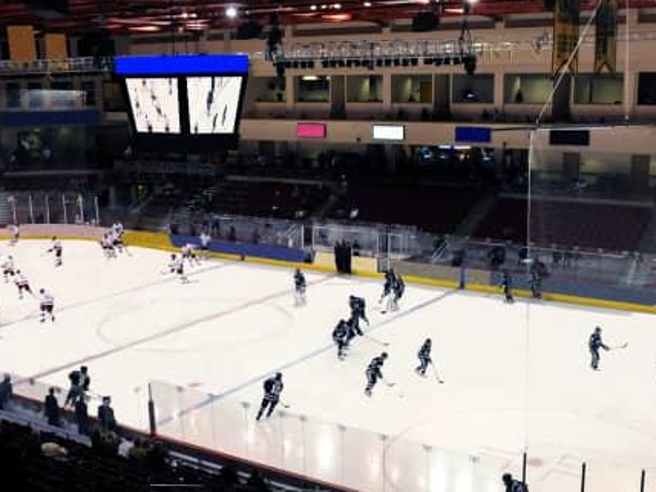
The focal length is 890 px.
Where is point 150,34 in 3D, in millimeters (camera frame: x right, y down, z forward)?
(-8688, -10359, 44074)

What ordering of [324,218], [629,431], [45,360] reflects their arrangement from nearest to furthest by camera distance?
[629,431] → [45,360] → [324,218]

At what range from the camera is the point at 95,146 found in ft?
158

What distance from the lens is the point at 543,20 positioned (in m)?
33.0

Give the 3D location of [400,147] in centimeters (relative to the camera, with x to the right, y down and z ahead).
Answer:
(322, -433, 3966)

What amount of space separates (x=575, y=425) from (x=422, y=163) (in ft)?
75.4

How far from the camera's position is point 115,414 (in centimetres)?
1583

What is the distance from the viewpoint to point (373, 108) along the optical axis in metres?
39.2

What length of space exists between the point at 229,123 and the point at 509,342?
399 inches

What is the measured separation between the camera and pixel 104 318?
78.2 ft

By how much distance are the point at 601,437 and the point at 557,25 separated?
7545mm

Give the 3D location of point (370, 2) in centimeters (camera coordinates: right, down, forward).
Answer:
(115, -664, 2455)

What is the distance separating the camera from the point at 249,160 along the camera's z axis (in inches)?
1661

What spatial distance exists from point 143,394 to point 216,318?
25.7ft

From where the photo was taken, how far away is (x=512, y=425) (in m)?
15.6

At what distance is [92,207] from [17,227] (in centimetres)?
316

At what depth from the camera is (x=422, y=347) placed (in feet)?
62.7

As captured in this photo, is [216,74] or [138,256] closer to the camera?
[216,74]

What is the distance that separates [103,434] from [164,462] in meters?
1.62

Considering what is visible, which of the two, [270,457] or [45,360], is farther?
[45,360]

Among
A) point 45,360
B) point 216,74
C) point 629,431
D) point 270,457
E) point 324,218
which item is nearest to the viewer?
point 270,457

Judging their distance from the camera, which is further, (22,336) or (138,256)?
(138,256)

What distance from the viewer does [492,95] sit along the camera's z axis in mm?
37181
